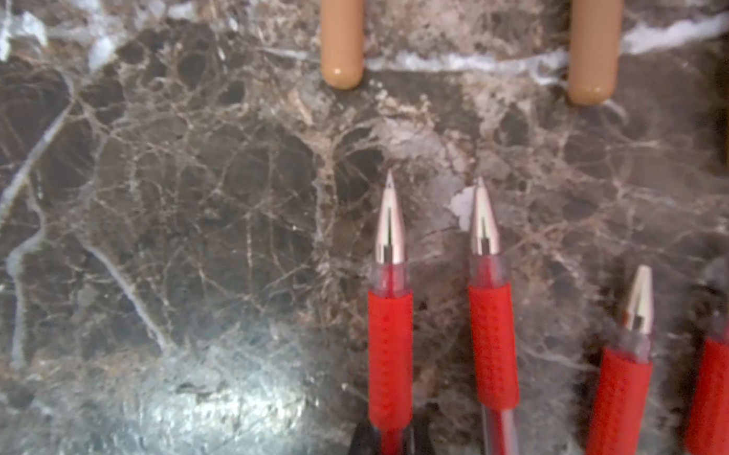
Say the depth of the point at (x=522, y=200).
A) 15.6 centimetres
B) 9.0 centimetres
B
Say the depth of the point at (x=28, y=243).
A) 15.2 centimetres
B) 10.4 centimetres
B
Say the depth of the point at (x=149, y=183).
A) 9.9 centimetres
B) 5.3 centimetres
A
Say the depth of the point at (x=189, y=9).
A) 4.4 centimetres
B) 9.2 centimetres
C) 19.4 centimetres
B
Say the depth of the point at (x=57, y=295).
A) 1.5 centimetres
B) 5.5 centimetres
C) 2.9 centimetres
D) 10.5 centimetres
D
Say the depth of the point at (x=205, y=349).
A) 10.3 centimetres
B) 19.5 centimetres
A
